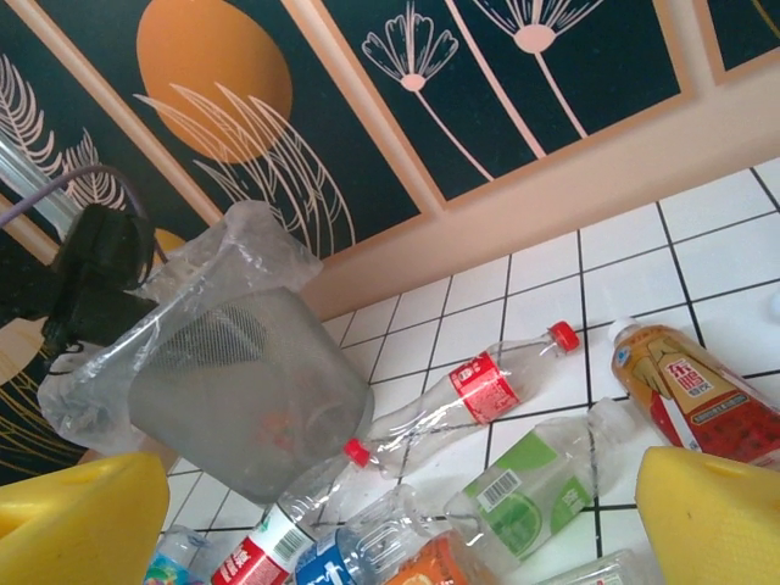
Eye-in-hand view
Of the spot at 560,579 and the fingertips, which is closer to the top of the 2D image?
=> The fingertips.
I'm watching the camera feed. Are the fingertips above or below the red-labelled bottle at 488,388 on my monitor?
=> Below.
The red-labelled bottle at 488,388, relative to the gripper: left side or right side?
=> Right.
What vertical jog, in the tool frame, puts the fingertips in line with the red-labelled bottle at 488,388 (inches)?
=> Down: 8.2 in.
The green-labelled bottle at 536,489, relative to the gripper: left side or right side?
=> Right.
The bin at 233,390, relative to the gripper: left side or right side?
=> Left.
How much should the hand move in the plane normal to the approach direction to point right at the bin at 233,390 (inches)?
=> Left: 6.4 in and down: 9.0 in.
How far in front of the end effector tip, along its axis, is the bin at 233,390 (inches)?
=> 12.8 in.
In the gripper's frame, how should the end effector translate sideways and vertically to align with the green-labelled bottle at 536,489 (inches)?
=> Right: 4.1 in and down: 8.1 in.
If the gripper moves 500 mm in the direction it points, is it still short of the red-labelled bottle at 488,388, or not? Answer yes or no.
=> No.
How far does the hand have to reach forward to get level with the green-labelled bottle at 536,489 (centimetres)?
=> 18.1 cm.
